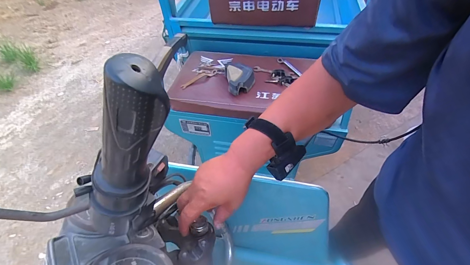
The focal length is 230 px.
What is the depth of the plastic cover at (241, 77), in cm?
85.4
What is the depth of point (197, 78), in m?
0.891
